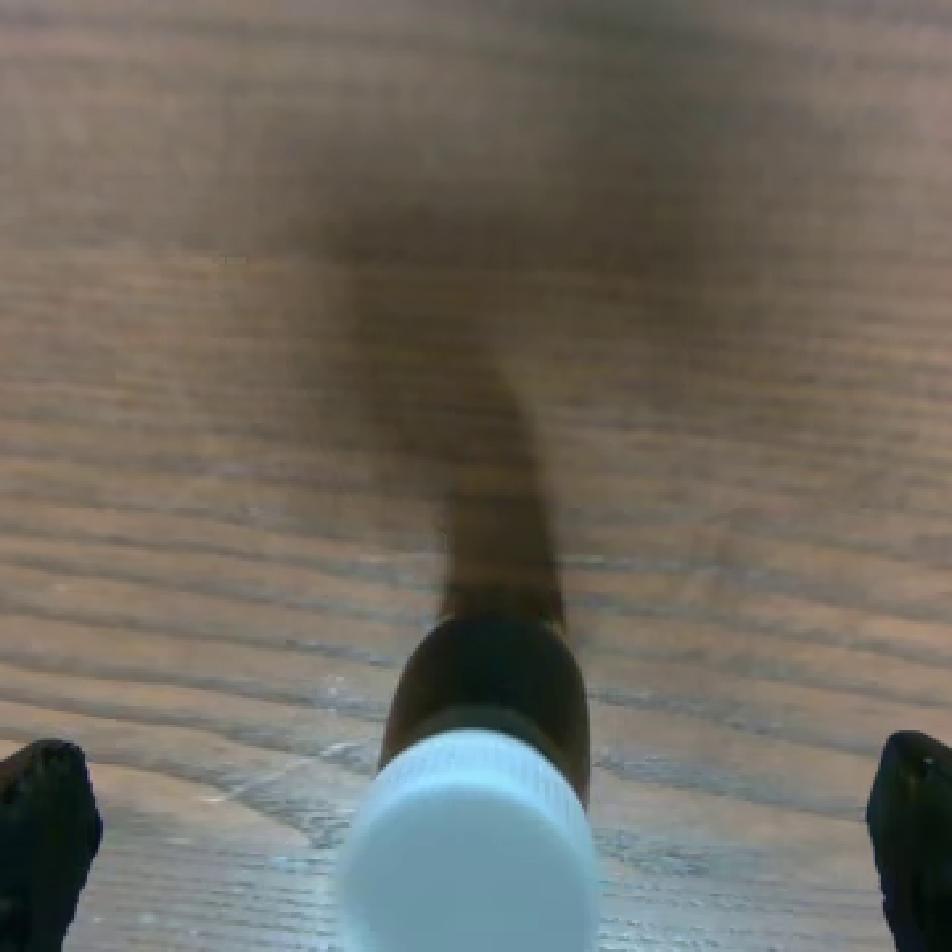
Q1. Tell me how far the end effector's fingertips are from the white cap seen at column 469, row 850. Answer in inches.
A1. 0.3 in.

